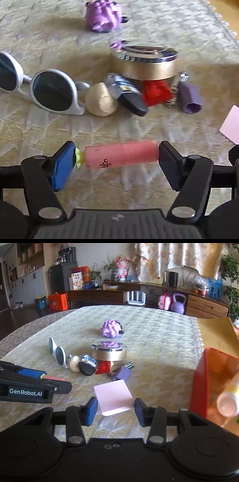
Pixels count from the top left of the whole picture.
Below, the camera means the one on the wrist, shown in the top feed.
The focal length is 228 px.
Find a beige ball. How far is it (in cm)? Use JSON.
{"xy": [100, 103], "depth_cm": 20.1}
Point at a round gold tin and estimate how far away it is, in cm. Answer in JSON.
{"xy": [143, 64], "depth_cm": 22.4}
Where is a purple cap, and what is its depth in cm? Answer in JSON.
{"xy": [191, 98], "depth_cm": 22.7}
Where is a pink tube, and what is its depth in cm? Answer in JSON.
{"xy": [120, 157], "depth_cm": 14.4}
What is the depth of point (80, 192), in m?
0.163
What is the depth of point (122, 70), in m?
0.232
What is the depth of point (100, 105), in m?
0.201
